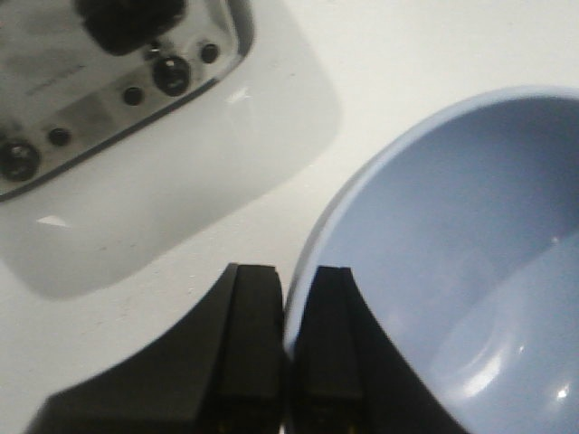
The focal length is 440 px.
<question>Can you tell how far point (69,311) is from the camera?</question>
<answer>approximately 33 cm</answer>
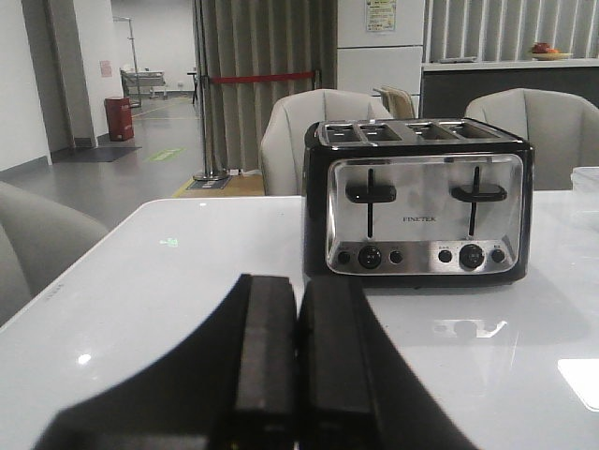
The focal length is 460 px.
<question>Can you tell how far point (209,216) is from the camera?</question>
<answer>approximately 84 cm</answer>
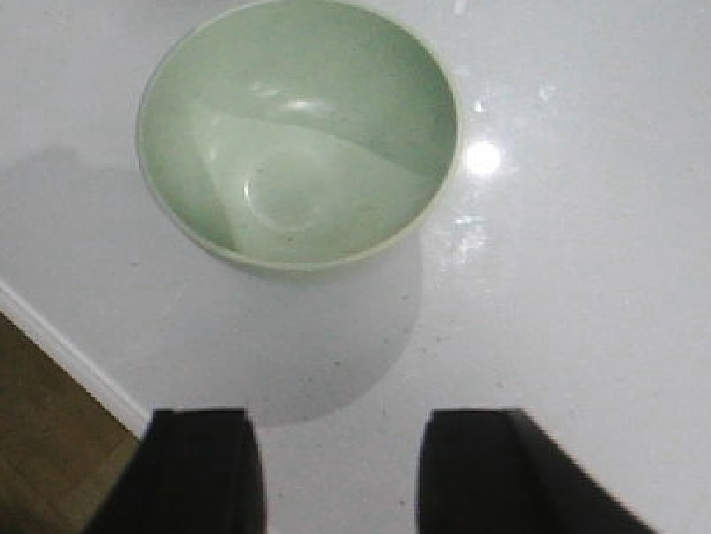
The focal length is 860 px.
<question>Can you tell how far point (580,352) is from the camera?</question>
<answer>approximately 38 cm</answer>
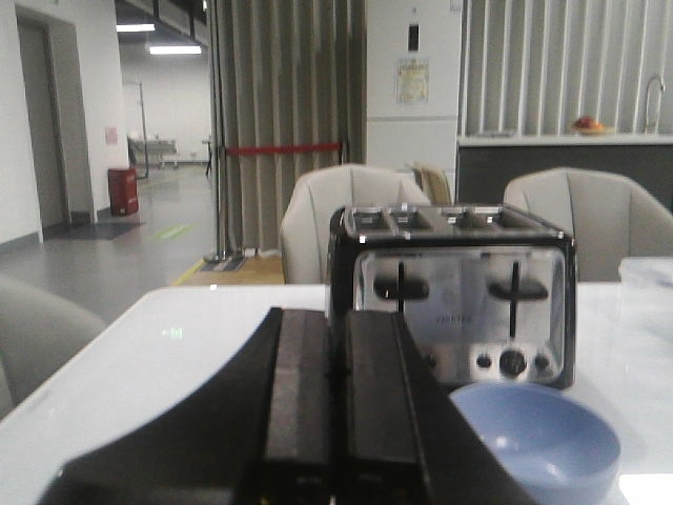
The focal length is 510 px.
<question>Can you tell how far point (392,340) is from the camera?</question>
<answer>approximately 10 cm</answer>
